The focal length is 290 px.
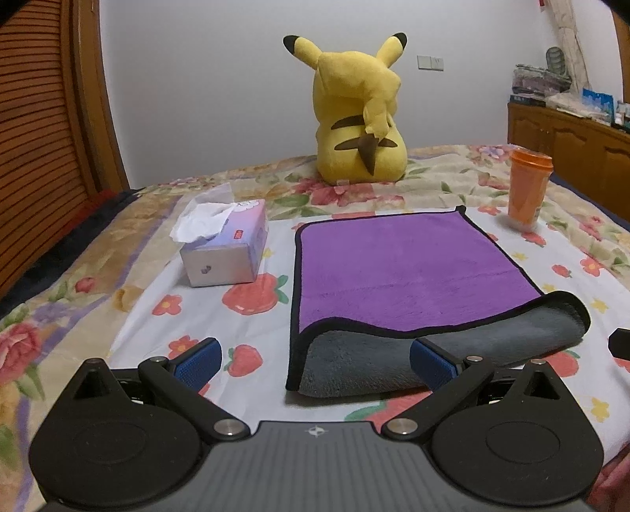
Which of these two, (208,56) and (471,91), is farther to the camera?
(471,91)

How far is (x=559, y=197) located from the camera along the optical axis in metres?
0.594

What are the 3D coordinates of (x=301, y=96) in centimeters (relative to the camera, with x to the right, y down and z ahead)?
(-10.1, -99.3, 143.5)

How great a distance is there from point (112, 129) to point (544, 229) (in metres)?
2.110

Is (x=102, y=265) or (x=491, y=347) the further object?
(x=102, y=265)

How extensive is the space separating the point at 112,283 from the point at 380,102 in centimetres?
65.3

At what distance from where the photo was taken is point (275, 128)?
1.526 metres

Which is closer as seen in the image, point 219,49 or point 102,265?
point 102,265

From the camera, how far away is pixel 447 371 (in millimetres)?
100

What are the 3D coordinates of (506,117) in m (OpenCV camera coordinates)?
(1.275, -1.058, 1.480)

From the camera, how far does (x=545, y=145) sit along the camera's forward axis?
120.5 centimetres

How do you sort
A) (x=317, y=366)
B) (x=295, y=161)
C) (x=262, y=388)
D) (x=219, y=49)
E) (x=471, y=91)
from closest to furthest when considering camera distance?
(x=317, y=366) < (x=262, y=388) < (x=295, y=161) < (x=219, y=49) < (x=471, y=91)

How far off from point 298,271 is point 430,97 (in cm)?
167.4

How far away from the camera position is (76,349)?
0.883 ft

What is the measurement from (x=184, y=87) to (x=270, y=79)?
0.513m

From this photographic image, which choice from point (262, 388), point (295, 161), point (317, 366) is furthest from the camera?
point (295, 161)

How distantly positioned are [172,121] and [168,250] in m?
1.424

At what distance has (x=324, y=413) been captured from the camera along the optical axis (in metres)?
0.204

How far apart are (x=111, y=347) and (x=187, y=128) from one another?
162.2 cm

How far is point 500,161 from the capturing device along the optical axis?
839 mm

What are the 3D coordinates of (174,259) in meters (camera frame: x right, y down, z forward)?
(-0.225, -0.021, 0.418)

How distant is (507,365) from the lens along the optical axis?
0.691 ft

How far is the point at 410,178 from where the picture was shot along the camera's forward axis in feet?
2.435
